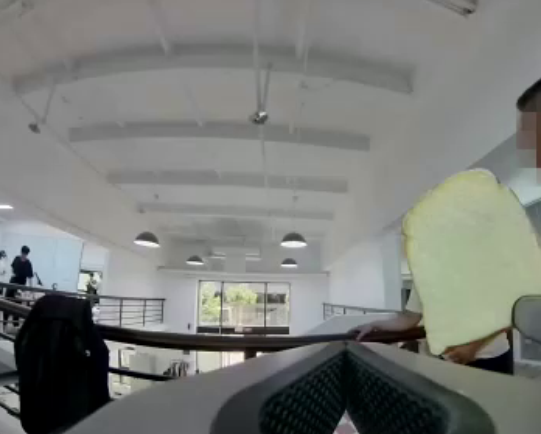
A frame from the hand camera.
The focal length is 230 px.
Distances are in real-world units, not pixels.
Prompt: Tell me how far it is between point (199,182) and point (232,263).
Response: 3.13 m

Prompt: Let me know the depth of point (164,175).
Response: 5.37 m

Prompt: Depth estimate for point (442,38), please.
Response: 1.68 m

Prompt: At what distance from the camera does point (232,263) appear?
Response: 7.51 m

Prompt: Distance of point (303,103) from the lens?
Response: 3.15 m

Prompt: What's farther from the viewpoint: point (199,182) or point (255,265)?
Response: point (255,265)

Prompt: Report the point-to-point distance between point (442,38) and point (303,103).
Response: 1.94 m

Prompt: What depth would a depth sensor at the camera report for point (321,161)?
Response: 4.36 m

